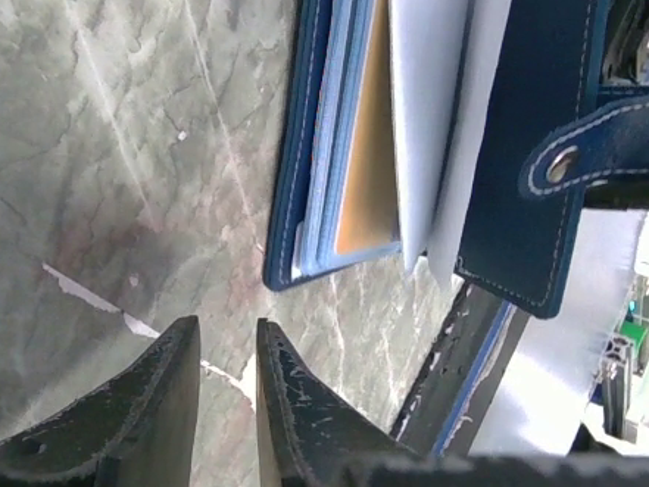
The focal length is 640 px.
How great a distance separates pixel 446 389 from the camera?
34.9cm

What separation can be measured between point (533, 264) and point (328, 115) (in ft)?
0.227

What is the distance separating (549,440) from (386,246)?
52.6 cm

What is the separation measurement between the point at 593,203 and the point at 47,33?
0.444 feet

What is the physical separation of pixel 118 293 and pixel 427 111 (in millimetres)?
102

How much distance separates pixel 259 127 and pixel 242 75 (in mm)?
16

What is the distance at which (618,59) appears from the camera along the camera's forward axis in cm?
41.5

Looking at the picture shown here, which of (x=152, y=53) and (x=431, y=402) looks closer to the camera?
(x=152, y=53)

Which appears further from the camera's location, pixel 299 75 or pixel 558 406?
pixel 558 406

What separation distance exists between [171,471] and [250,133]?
0.095 metres

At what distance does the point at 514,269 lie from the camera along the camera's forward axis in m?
0.186

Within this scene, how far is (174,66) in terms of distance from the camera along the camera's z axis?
14.2 centimetres

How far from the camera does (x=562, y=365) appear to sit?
59.8cm

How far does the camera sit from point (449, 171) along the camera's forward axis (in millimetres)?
198

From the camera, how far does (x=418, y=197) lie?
0.643 feet

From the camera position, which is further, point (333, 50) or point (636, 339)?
point (636, 339)

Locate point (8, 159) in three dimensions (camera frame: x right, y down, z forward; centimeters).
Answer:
(-6.0, -1.6, 11.4)

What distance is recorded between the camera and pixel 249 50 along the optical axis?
6.29 inches

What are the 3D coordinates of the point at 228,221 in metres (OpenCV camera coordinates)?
(-0.026, -0.006, 0.171)

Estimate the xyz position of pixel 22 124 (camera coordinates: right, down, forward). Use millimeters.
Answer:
(-57, -23, 115)

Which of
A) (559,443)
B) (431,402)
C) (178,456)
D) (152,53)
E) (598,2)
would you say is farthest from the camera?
(559,443)

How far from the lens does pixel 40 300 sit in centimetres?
12.8

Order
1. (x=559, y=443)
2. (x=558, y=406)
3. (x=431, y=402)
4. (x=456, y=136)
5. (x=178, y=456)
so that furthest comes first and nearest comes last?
1. (x=559, y=443)
2. (x=558, y=406)
3. (x=431, y=402)
4. (x=456, y=136)
5. (x=178, y=456)
